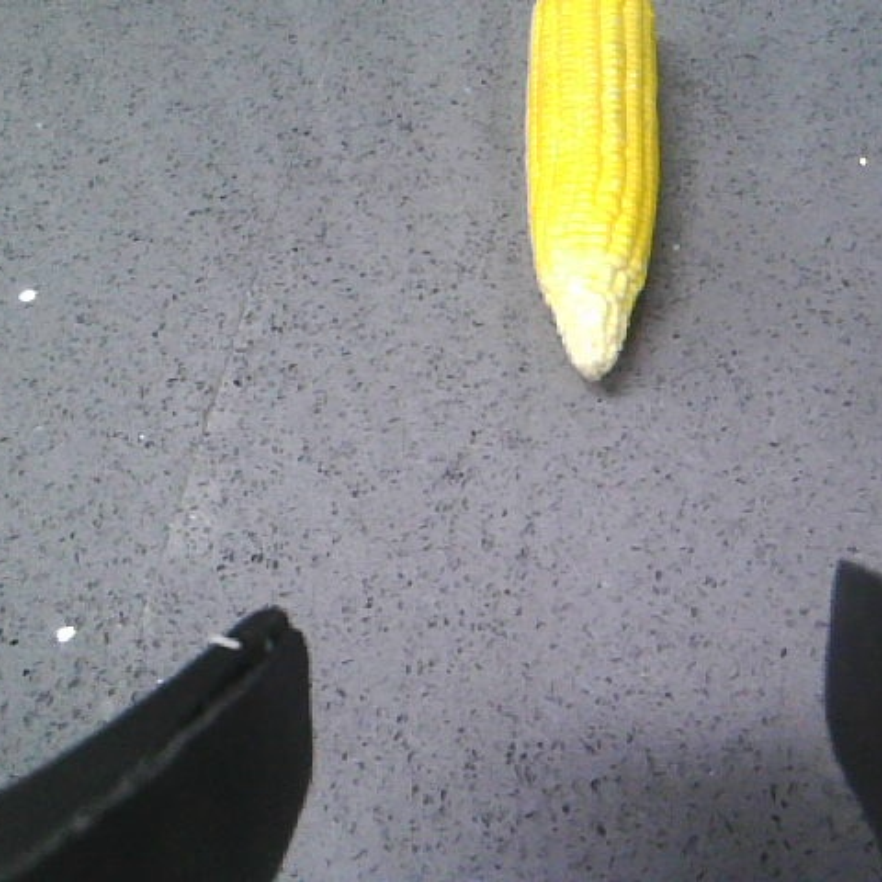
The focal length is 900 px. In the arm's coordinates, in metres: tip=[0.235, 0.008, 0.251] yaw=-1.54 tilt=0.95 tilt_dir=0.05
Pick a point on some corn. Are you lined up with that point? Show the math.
Corn: pixel (592, 133)
Going straight down, the gripper lands at: (592, 850)
Gap right in the image ≈ 0.007 m
Gap up in the image ≈ 0.215 m
Image right, in the arm's axes = (cos(yaw), sin(yaw)) = (cos(-1.54), sin(-1.54)) = (0.031, -1.000)
Image up, in the arm's axes = (-sin(yaw), cos(yaw)) = (1.000, 0.031)
Move = gap right * image right + gap up * image up = 0.007 * (0.031, -1.000) + 0.215 * (1.000, 0.031) = (0.215, 0.000) m
Goal = tip + move = (0.235, 0.008) + (0.215, 0.000) = (0.450, 0.008) m
Length of the move = sqrt(0.215^2 + 0.000^2) = 0.215 m
Lined up (within 0.02 m)? 0.215 >= 0.02, so no
